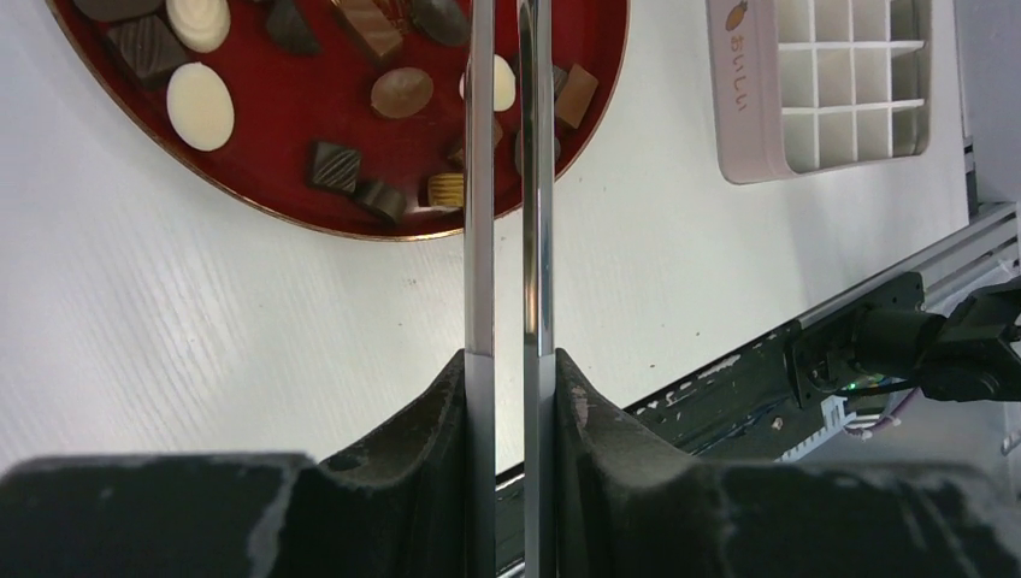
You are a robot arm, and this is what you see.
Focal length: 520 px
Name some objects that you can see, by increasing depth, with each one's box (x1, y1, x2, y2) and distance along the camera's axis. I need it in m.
- dark square chocolate: [107, 14, 189, 90], 0.234 m
- white oval chocolate: [166, 63, 235, 152], 0.244 m
- dark square chocolate: [307, 141, 361, 194], 0.273 m
- red round plate: [48, 0, 628, 240], 0.273 m
- brown oval chocolate: [371, 67, 433, 119], 0.287 m
- brown rectangular chocolate: [448, 117, 503, 170], 0.305 m
- white oval chocolate: [459, 55, 517, 112], 0.308 m
- brown rectangular chocolate: [555, 64, 598, 129], 0.327 m

